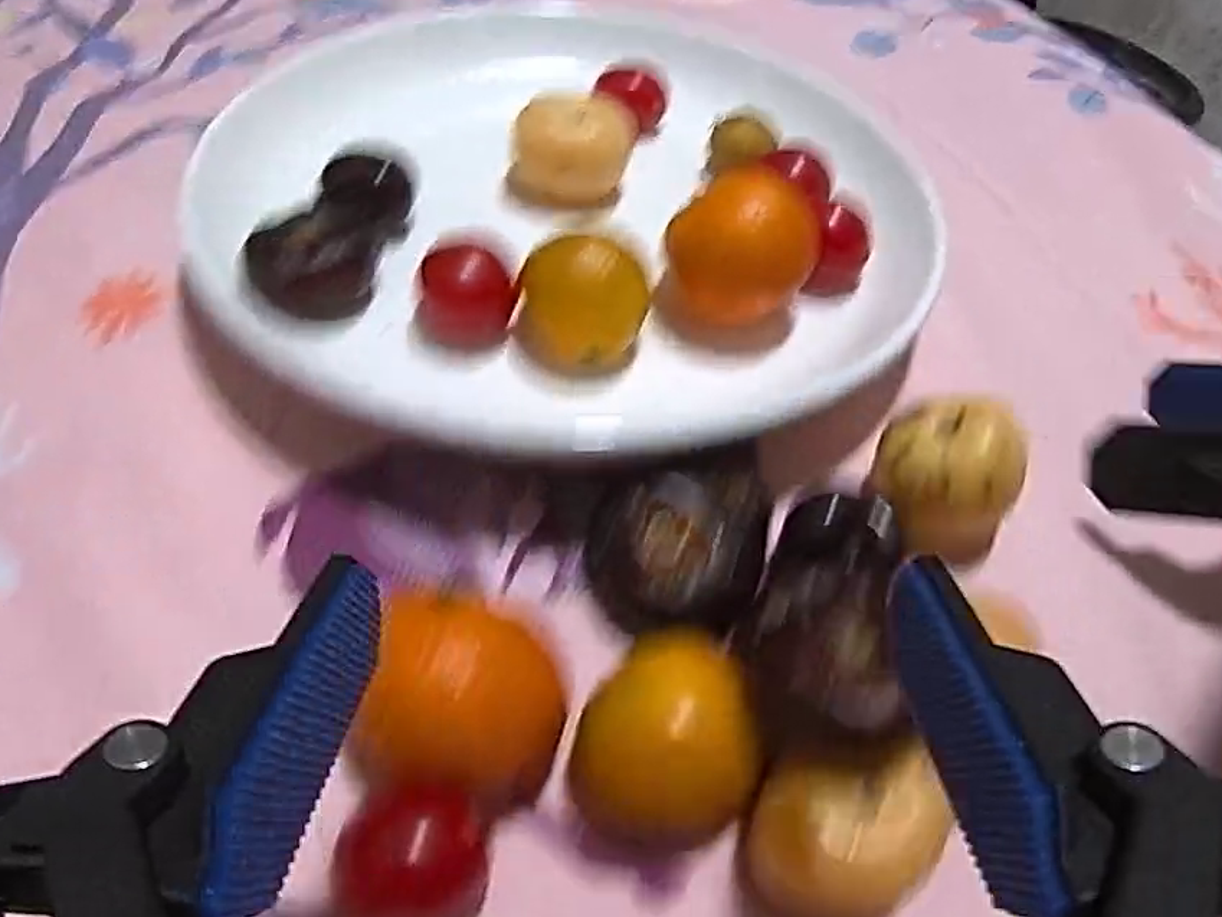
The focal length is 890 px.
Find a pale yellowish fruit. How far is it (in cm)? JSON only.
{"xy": [567, 146], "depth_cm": 29.4}
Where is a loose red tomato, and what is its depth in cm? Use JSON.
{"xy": [412, 863], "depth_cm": 13.6}
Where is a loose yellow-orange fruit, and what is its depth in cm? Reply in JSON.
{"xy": [668, 733], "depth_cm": 15.3}
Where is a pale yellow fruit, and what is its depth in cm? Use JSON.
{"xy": [949, 474], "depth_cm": 21.0}
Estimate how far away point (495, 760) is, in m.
0.15
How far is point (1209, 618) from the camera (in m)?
0.21
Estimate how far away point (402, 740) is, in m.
0.15
